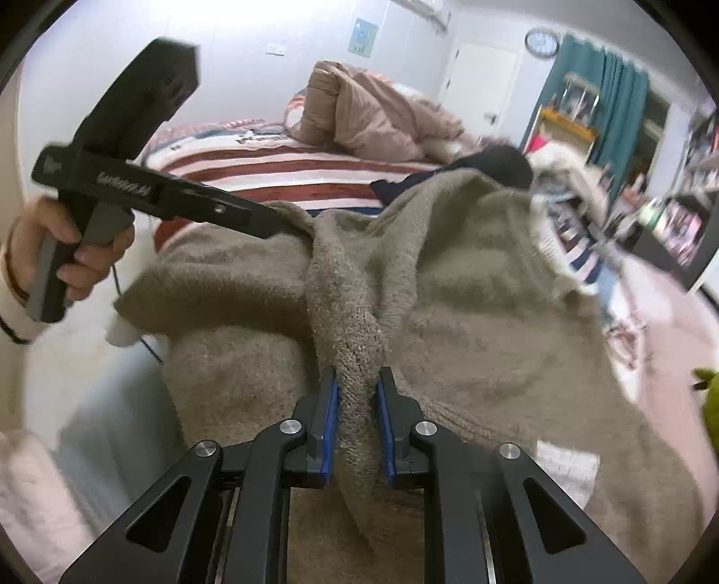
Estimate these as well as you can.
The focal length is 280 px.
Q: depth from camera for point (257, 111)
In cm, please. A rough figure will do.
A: The depth is 180cm.
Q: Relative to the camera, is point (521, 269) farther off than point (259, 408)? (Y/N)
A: Y
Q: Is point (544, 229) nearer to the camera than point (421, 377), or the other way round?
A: Point (421, 377), I think.
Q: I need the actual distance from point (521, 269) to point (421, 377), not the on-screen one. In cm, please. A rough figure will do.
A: About 19cm.
